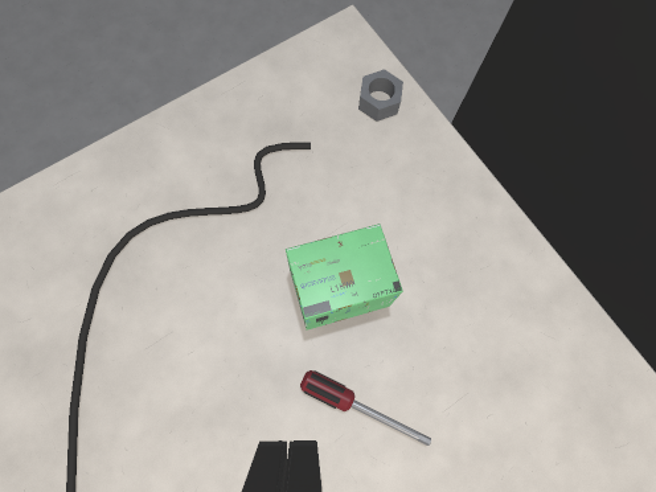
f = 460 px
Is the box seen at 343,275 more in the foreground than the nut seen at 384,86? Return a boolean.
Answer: true
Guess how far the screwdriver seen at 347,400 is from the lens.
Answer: 35.4cm
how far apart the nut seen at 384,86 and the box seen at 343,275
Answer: 21.6cm
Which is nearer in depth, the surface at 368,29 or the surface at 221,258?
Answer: the surface at 221,258
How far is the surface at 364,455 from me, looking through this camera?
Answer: 35.9cm
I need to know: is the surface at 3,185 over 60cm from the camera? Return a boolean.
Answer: true
